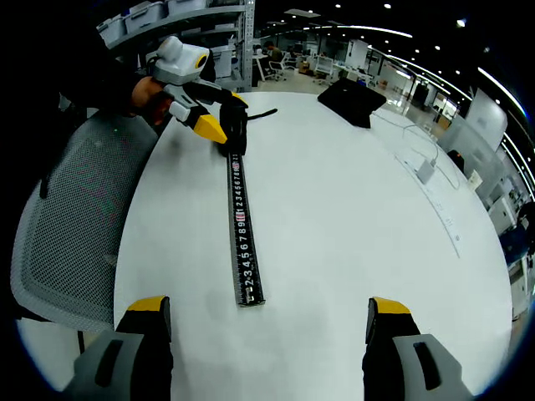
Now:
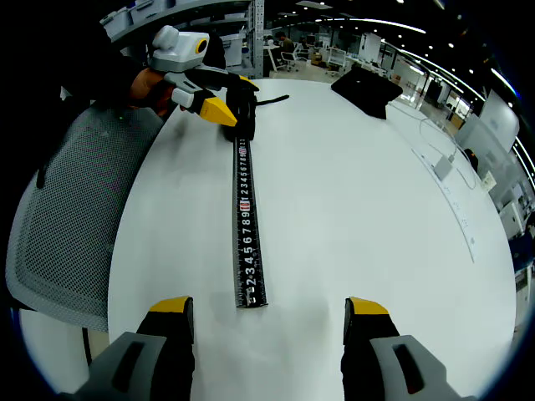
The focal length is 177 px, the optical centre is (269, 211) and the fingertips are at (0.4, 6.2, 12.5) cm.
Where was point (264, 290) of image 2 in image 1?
[261, 289]
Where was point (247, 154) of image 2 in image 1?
[240, 169]
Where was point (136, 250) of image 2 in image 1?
[140, 260]
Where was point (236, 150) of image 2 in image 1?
[230, 165]
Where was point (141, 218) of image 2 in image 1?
[142, 230]
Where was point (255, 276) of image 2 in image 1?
[252, 277]
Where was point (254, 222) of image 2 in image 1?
[249, 231]
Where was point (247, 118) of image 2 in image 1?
[238, 135]
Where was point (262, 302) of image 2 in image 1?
[259, 300]
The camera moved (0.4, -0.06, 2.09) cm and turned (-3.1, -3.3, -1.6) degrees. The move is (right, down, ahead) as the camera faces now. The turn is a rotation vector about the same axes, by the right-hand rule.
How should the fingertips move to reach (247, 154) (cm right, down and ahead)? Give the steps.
In image 1: (240, 169)
Lens distortion: small
Without the rotation = (240, 169) rotated by (3.1, 3.3, 1.6) degrees = (251, 158)
Parallax in x = 251 - 247 = 4 px, too small to triangulate
Estimated depth: about 23.5 cm
Right of the camera: about -3.0 cm
Down from the camera: about -7.9 cm
From the fingertips = (right, down, depth) - fingertips = (-3.0, -7.9, 23.5) - (0.4, 6.2, 12.5) = (-3.4, -14.1, 11.0) cm
Is that point where the fingertips would close? no
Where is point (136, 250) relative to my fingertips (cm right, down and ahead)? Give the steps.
In image 1: (140, 260)
Lens distortion: significant, but it mostly cancels in the depth
Without the rotation = (140, 260) rotated by (3.1, 3.3, 1.6) degrees = (155, 245)
Parallax in x = 155 - 136 = 19 px
Pixels from centre = 155 - 269 = -114 px
Depth = (focal length * move right - pixels from centre * move ahead) / parallax = (177 * 0.4 - (-114) * 2.09) / 19 = (70.8 - (-238.26)) / 19 = 309.06 / 19 = 16.3 cm
Right of the camera: about -15.7 cm
Down from the camera: about 4.5 cm
From the fingertips = (right, down, depth) - fingertips = (-15.7, 4.5, 16.3) - (0.4, 6.2, 12.5) = (-16.1, -1.7, 3.8) cm
Is that point where the fingertips would close? no
